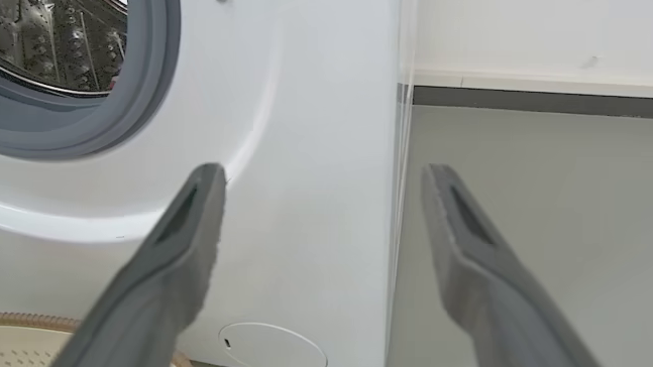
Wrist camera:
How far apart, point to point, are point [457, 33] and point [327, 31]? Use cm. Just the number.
67.8
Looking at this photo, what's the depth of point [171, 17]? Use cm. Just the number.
29.6
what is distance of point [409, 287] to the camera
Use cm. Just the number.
67.2
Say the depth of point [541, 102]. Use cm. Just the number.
92.3
